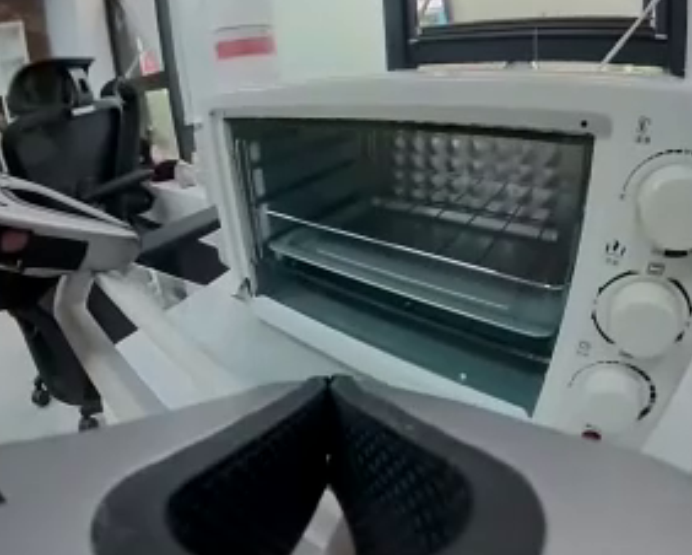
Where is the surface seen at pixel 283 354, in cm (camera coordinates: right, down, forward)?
(-6.9, 8.8, 42.0)

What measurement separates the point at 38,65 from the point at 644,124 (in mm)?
1278

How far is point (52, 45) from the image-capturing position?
2482 mm

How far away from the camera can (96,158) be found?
1099 millimetres

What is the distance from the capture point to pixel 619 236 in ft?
0.550

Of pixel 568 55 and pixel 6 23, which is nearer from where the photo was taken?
pixel 568 55

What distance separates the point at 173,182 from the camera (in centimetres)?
229.9

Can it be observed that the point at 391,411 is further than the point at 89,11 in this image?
No

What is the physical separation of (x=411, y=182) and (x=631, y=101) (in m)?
0.392

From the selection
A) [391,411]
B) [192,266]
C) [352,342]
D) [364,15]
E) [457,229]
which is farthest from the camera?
[364,15]

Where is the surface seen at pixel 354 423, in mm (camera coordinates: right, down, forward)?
(2, 40, 103)

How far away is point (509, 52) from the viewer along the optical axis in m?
0.996

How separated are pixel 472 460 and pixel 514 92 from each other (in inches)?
6.68

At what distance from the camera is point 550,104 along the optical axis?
0.518 ft

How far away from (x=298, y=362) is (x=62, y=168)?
107.4 centimetres

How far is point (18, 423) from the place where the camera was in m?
1.074

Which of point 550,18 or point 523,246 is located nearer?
point 523,246

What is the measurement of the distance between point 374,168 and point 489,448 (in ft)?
1.645

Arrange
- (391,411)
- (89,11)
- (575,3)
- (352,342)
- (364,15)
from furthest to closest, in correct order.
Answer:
(89,11), (364,15), (575,3), (352,342), (391,411)

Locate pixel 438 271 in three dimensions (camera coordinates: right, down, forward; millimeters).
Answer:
(92, -5, 371)

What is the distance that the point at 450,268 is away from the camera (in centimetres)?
37.5

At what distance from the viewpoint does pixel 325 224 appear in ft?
1.571

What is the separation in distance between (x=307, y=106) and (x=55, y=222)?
0.182 m
